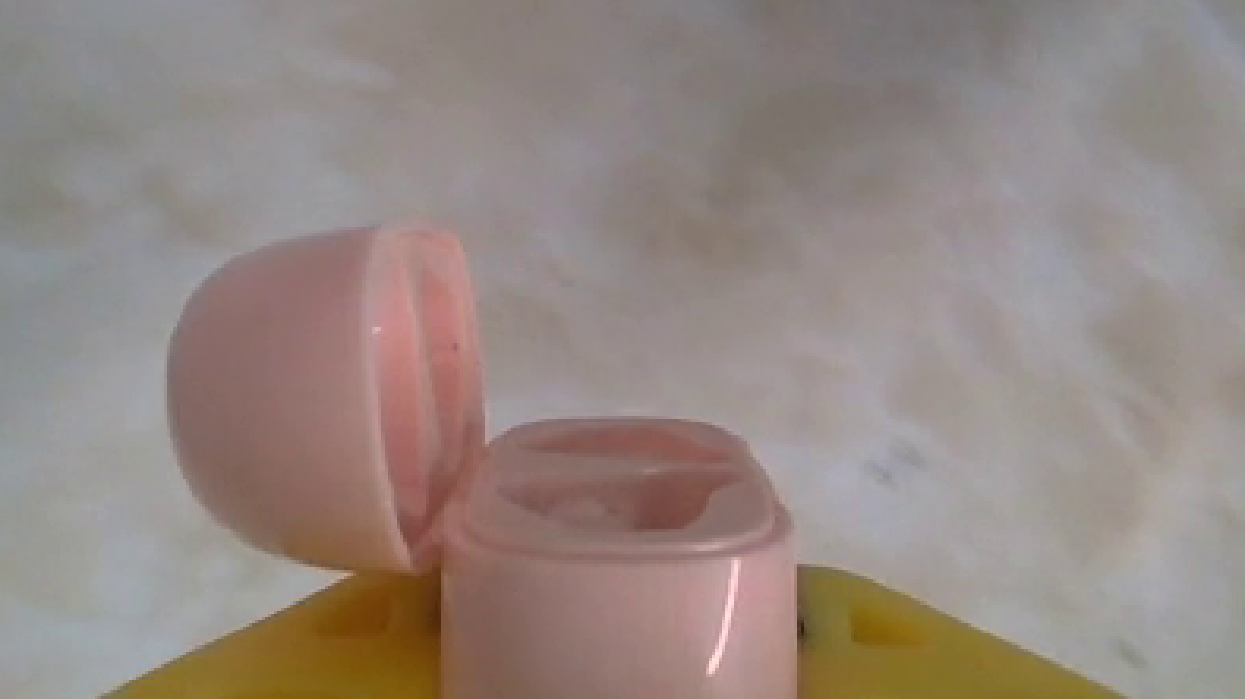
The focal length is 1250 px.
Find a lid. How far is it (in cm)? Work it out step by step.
Position in the image: (326, 392)
Edge pixels: (326, 234), (326, 568)
Size in pixels = 568 - 234 = 334 px
Physical size ≈ 2.3 cm
Distance from the camera = focal length · physical size / size in pixels = 1250 · 2.3 / 334 = 8.6 cm
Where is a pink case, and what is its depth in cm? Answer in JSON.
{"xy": [616, 618], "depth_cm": 6.9}
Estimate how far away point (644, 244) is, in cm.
28.0
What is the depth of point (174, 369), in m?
0.084
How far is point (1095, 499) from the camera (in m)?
0.294
